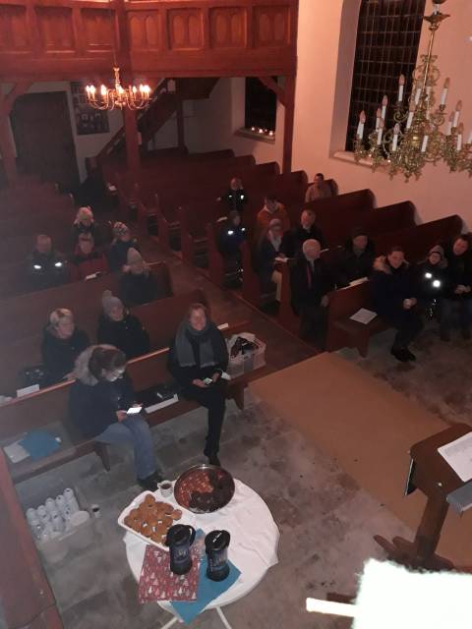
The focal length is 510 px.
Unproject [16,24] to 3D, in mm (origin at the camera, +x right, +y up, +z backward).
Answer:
(-3760, 4972, -8719)

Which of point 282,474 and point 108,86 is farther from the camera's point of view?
point 108,86

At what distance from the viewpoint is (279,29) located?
10.3 m

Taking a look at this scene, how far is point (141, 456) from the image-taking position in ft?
14.5

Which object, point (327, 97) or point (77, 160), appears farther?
point (77, 160)

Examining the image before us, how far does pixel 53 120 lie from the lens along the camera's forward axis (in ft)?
42.8

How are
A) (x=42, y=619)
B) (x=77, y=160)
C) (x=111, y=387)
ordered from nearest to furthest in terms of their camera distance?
(x=42, y=619), (x=111, y=387), (x=77, y=160)

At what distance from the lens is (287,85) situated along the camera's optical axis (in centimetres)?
1095

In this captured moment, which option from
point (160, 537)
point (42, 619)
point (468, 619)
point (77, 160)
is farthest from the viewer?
point (77, 160)

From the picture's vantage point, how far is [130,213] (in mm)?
10789

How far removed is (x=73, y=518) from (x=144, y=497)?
2.97 feet

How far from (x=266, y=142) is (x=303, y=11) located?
289cm

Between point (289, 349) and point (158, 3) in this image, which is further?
point (158, 3)

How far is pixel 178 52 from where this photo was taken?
394 inches

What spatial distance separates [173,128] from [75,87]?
301cm

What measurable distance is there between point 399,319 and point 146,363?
326 centimetres

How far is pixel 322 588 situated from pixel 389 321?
357 cm

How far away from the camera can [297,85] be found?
1085 centimetres

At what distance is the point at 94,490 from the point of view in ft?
14.8

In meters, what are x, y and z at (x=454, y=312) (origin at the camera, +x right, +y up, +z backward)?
(2.93, 0.03, -6.82)

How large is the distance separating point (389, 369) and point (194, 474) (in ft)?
11.3

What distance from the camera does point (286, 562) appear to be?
386 centimetres

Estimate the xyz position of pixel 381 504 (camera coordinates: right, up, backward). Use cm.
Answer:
(124, -162, -435)
